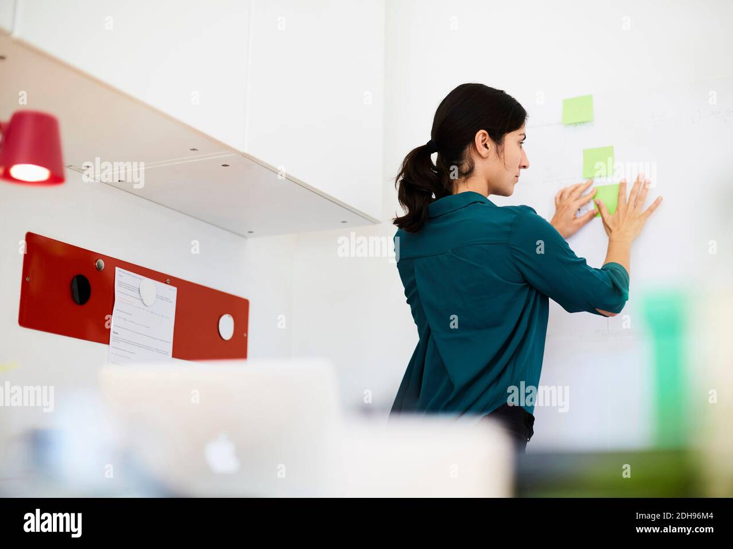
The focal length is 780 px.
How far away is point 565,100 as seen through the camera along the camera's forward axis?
82.2 inches

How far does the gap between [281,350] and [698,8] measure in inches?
59.1

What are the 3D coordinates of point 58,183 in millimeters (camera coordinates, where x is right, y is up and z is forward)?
(-465, 138, 1180)

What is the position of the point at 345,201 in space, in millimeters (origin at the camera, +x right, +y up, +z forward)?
(-56, 191, 2049)

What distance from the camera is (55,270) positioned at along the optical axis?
1690 mm

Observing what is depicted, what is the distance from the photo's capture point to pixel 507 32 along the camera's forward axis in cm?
226

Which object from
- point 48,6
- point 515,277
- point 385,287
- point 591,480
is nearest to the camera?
point 591,480

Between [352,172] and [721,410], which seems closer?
[721,410]

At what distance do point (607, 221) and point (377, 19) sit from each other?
0.96 metres

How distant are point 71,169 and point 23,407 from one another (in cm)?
55

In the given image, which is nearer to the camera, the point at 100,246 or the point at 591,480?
the point at 591,480

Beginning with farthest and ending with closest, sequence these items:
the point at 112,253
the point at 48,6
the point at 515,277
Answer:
the point at 112,253 > the point at 515,277 > the point at 48,6

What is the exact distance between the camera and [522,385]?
1.56m

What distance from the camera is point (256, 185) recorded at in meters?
1.86

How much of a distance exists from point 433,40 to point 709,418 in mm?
1342

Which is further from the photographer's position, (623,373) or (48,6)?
(623,373)

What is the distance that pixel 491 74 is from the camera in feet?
7.40

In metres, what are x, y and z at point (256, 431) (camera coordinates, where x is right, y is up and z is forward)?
(-0.09, -0.13, 0.63)

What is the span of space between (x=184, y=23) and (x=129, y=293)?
671mm

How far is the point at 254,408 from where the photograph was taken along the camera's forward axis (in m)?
0.63

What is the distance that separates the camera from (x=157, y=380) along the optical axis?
66 centimetres

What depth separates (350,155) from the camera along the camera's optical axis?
6.93 feet
